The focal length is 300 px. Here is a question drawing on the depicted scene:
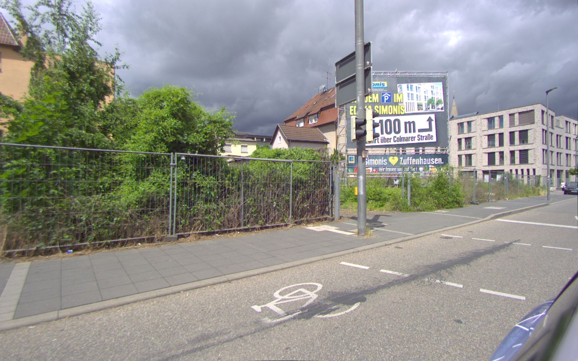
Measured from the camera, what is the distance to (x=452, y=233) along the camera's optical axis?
26.5 ft

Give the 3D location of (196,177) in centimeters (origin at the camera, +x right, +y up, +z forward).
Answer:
(-227, -1, 764)

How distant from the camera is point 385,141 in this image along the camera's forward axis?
17241 millimetres

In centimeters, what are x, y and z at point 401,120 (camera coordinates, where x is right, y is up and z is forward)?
(671, 312, 1719)

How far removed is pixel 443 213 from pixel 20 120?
13.2 meters

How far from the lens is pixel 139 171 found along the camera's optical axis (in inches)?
295

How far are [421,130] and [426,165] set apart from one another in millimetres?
2012

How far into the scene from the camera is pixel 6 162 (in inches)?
206

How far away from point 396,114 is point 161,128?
13779mm

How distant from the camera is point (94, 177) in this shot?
25.2ft

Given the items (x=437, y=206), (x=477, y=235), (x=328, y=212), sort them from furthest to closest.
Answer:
(x=437, y=206), (x=328, y=212), (x=477, y=235)

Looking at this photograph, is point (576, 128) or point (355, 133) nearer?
point (355, 133)

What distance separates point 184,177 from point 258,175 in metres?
2.08

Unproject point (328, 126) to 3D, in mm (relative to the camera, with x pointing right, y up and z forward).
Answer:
(5535, 6202, 37867)

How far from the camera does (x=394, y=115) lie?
56.3 ft

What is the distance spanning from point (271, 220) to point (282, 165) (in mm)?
1653

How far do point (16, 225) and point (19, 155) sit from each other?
52.6 inches

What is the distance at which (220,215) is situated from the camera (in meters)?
7.75

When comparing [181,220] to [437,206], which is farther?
[437,206]

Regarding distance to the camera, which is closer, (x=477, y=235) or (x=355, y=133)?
(x=355, y=133)

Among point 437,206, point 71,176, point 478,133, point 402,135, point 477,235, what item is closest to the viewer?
point 71,176

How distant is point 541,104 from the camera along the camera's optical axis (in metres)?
51.1

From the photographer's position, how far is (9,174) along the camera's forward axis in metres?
5.32
